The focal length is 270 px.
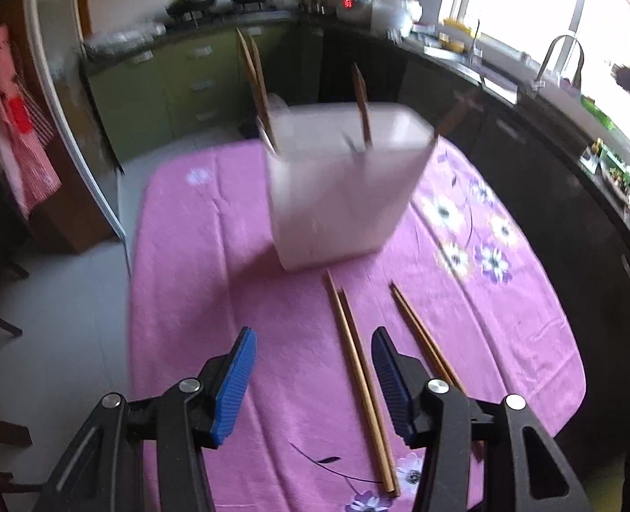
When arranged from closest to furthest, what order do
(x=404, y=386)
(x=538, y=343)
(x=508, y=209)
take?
(x=404, y=386) < (x=538, y=343) < (x=508, y=209)

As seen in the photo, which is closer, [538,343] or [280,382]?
[280,382]

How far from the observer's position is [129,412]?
0.062m

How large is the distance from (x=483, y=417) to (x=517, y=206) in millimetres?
987

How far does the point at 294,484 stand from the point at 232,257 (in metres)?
0.255

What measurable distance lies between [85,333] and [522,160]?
6.130 feet

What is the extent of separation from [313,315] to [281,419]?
11.3 centimetres

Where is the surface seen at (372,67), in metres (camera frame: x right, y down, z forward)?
(0.271, -0.886, 1.045)

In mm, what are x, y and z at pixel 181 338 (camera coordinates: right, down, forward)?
(-141, 86, 254)

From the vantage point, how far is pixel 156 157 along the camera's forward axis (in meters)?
1.530

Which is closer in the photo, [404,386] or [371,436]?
[404,386]

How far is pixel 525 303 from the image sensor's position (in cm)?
31.0

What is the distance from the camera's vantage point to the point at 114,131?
1211 mm

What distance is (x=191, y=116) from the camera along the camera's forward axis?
57.76 inches

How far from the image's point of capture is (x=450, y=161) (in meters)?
0.476

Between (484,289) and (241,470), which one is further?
(484,289)

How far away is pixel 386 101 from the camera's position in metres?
1.099

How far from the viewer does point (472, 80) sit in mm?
690

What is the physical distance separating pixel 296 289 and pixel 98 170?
1.349m

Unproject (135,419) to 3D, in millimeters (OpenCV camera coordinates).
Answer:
(-56, 50, 60)

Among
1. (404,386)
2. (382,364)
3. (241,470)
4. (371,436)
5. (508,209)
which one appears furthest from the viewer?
(508,209)

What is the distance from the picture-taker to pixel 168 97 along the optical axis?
1267 millimetres

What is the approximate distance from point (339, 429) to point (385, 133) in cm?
28.6
